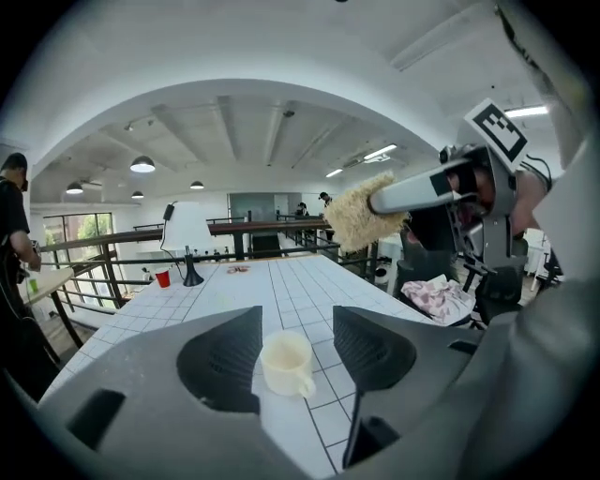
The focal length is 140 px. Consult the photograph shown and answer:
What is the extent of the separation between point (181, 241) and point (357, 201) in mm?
584

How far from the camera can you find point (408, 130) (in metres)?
1.203

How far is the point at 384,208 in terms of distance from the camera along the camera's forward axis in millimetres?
115

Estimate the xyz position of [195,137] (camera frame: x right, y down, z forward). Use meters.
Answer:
(-2.705, -2.630, 2.707)

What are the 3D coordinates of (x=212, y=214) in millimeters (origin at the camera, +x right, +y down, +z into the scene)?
(-3248, -902, 4745)

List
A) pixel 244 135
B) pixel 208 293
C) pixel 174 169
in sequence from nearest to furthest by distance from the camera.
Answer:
pixel 208 293 → pixel 244 135 → pixel 174 169

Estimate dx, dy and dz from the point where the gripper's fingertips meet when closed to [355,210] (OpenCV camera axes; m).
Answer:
(0.047, -0.081, 0.023)

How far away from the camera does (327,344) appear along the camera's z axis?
10.95 inches

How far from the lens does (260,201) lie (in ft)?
17.441

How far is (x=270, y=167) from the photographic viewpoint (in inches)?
197.26

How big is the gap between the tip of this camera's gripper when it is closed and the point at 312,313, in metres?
0.333

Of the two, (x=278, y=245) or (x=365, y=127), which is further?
(x=278, y=245)

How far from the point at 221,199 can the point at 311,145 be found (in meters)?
3.634

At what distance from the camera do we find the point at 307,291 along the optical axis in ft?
1.701

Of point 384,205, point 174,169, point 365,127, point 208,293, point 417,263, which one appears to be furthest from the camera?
point 174,169

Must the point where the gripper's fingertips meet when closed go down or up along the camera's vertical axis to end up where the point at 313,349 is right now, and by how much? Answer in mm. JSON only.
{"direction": "down", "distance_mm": 195}

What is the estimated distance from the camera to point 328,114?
96.43 inches

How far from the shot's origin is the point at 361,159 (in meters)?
3.817

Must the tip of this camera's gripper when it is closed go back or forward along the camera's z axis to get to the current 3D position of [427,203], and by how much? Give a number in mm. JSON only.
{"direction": "back", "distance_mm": 21}

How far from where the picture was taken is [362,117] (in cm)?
113.8

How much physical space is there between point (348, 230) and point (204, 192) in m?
5.813

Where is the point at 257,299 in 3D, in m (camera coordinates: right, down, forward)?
(-0.148, 0.214, 0.461)

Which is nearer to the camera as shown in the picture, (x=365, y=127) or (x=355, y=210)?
(x=355, y=210)

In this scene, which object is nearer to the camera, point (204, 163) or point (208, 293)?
point (208, 293)

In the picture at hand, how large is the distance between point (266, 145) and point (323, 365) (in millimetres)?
4795

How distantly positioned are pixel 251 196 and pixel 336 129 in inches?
146.49

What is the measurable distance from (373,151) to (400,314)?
15.286 ft
